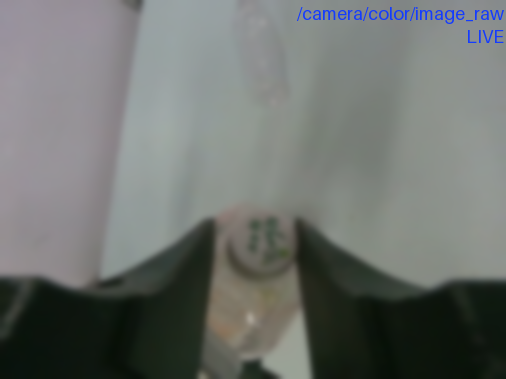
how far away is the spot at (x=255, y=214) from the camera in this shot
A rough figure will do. 14cm
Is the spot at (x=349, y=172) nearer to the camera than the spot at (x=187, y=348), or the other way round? the spot at (x=187, y=348)
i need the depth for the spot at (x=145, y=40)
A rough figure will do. 73cm
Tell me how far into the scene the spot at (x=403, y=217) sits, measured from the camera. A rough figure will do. 38cm
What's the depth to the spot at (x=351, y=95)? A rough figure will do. 43cm
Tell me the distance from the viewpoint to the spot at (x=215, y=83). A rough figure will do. 58cm
